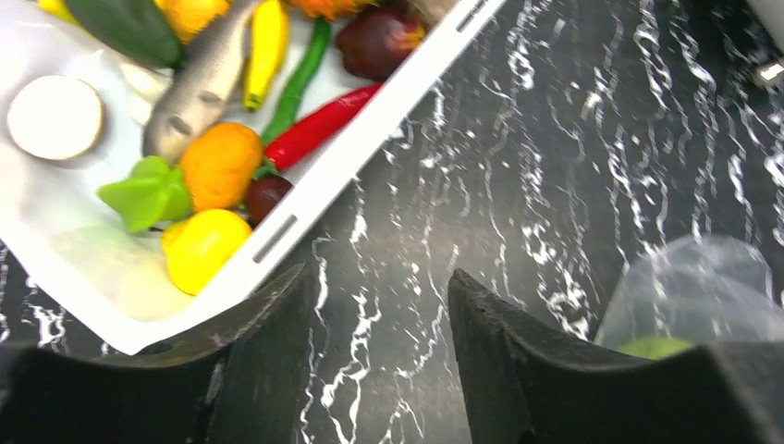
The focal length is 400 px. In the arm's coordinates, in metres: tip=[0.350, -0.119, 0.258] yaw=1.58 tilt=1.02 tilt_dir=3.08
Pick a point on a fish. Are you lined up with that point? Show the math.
Fish: pixel (189, 108)
Going straight down, the gripper lands at: (357, 280)
Gap right in the picture ≈ -0.148 m
Gap up in the picture ≈ 0.145 m
Picture right, in the arm's axes = (cos(yaw), sin(yaw)) = (cos(1.58), sin(1.58)) = (-0.009, 1.000)
Picture up, in the arm's axes = (-sin(yaw), cos(yaw)) = (-1.000, -0.009)
Move = gap right · picture right + gap up · picture up = -0.148 · (-0.009, 1.000) + 0.145 · (-1.000, -0.009) = (-0.144, -0.149) m
New position = tip + move = (0.350, -0.119) + (-0.144, -0.149) = (0.206, -0.268) m
Length of the move = √((-0.144)² + (-0.149)²) = 0.207 m
Lined up (within 0.02 m)? 0.207 ≥ 0.02, so no
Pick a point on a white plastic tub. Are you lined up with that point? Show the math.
White plastic tub: pixel (93, 265)
Going straight down, the gripper lands at: (357, 280)
Gap right in the picture ≈ -0.173 m
Gap up in the picture ≈ 0.008 m
Picture right, in the arm's axes = (cos(yaw), sin(yaw)) = (cos(1.58), sin(1.58)) = (-0.009, 1.000)
Picture up, in the arm's axes = (-sin(yaw), cos(yaw)) = (-1.000, -0.009)
Move = gap right · picture right + gap up · picture up = -0.173 · (-0.009, 1.000) + 0.008 · (-1.000, -0.009) = (-0.006, -0.173) m
New position = tip + move = (0.350, -0.119) + (-0.006, -0.173) = (0.344, -0.292) m
Length of the move = √((-0.006)² + (-0.173)²) = 0.173 m
Lined up (within 0.02 m)? 0.173 ≥ 0.02, so no
